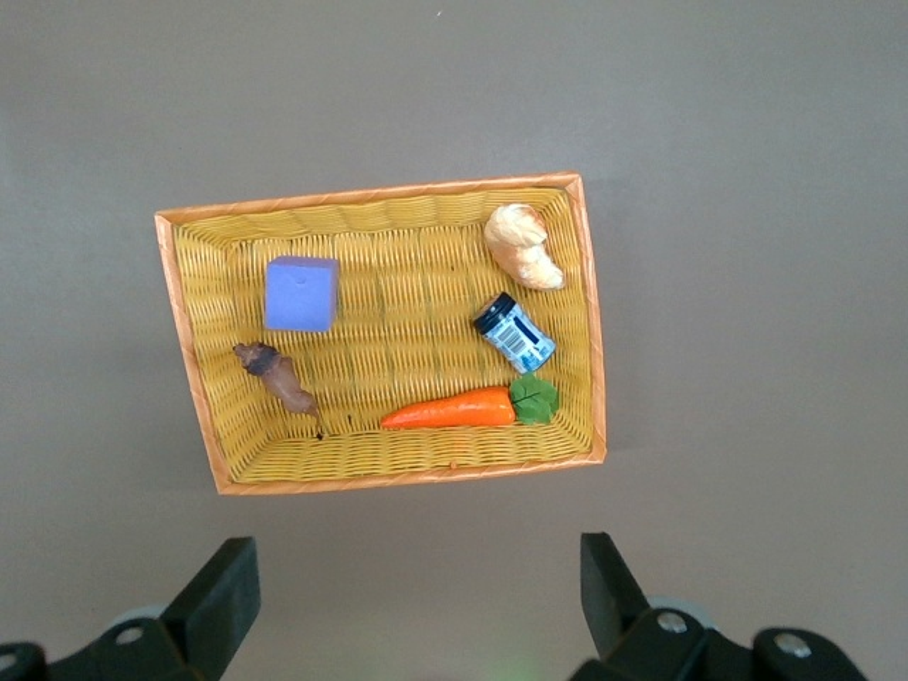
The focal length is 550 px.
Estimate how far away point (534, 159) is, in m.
0.552
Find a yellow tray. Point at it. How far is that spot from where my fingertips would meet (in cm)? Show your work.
Where the fingertips would meet: at (421, 542), depth ≈ 16.4 cm
Yellow tray: at (402, 344), depth ≈ 57.9 cm
Forward = object depth − fingertip depth = 57.9 − 16.4 = 41.5 cm
Right of the fingertips ≈ -4.7 cm
Down from the fingertips ≈ -5.8 cm
Straight-line distance = √(forward² + right² + down²) = √(41.5² + (-4.7)² + (-5.8)²) = 42.2 cm
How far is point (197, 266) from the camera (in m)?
0.520
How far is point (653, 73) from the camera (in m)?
0.537
